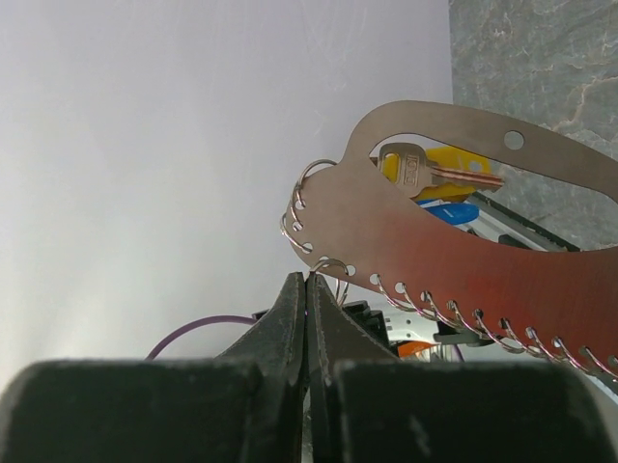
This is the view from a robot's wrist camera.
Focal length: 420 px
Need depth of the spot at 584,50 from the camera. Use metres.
about 0.383 metres
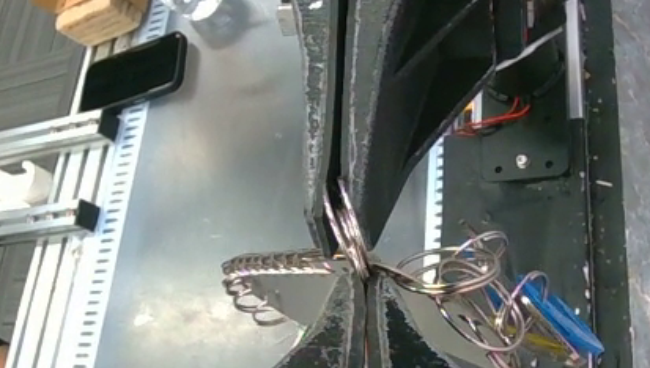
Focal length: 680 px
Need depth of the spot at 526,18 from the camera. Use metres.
about 0.190 metres
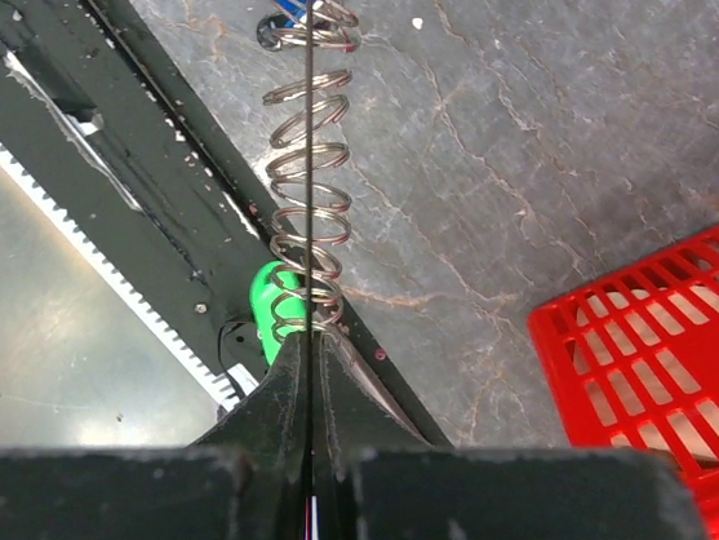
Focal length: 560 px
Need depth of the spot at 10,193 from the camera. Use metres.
about 0.402 metres
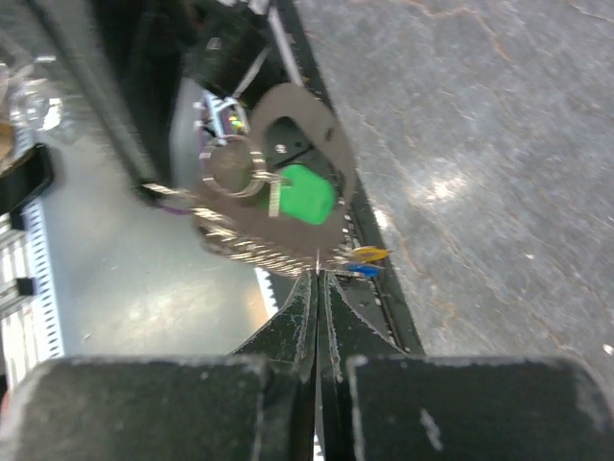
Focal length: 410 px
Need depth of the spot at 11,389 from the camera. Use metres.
about 0.641 metres
